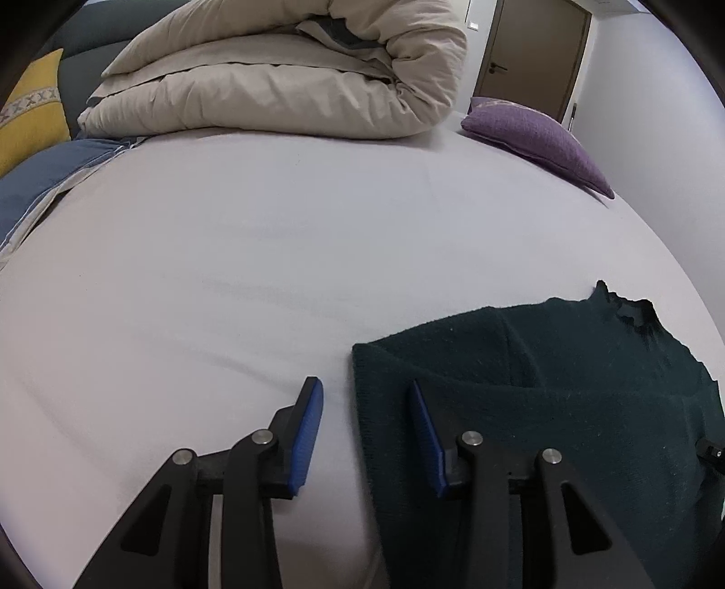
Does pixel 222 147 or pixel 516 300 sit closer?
pixel 516 300

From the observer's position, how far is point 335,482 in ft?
0.306

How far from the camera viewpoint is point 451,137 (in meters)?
0.467

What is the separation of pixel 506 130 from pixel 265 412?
2.321 feet

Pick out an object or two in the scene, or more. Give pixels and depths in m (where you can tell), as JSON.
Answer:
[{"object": "purple cushion", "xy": [539, 136], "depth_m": 0.456}, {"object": "rolled beige duvet", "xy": [281, 77]}]

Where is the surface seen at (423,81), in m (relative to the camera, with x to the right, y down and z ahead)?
(0.081, -0.311, 0.272)

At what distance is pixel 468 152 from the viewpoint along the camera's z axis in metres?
0.409

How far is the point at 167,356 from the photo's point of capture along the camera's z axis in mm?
115

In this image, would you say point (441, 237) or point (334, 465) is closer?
point (334, 465)

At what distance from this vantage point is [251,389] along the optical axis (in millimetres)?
113

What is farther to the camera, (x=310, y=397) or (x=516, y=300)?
(x=516, y=300)

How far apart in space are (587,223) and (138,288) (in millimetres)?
561

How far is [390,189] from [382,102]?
0.179 metres

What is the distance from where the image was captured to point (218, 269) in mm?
157

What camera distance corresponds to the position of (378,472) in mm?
93

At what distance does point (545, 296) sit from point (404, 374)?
14.7 centimetres

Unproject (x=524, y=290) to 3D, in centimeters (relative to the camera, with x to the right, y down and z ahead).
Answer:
(12.0, -1.6, 18.3)

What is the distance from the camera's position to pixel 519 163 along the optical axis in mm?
455
